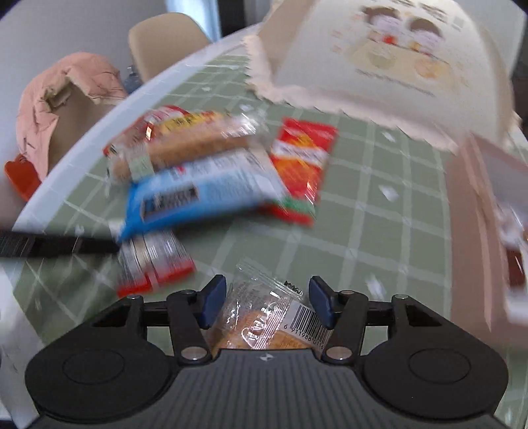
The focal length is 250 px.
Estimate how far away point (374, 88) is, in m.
0.278
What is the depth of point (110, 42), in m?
1.251
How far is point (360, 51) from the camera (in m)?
0.263
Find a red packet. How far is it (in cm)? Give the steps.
Position in the image: (301, 148)
Opposite edges: (273, 164), (322, 177)
Span in the image = √((322 - 273)² + (177 - 164)²) = 51 px
Actual span ≈ 4.8 cm
Depth = focal length · actual span / span in the image = 250 · 4.8 / 51 = 23.5 cm
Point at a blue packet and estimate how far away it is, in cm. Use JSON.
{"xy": [241, 179], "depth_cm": 19.7}
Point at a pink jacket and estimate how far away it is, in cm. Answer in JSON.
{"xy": [88, 72], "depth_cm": 62.7}
